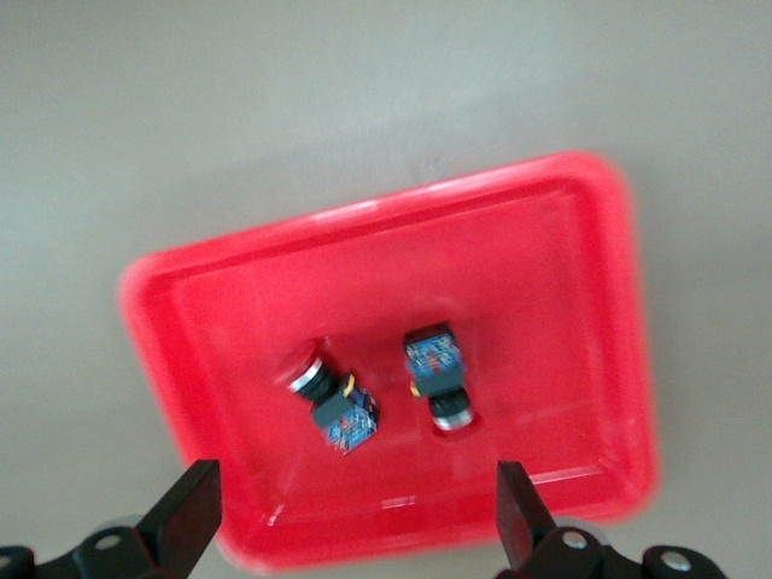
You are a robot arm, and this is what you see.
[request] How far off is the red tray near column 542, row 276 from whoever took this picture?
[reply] 32.6 cm
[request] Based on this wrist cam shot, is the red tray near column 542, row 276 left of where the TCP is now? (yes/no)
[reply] no
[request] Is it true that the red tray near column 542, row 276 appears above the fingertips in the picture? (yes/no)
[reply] yes
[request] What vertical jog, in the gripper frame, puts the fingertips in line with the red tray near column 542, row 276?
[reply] 6.0 cm up
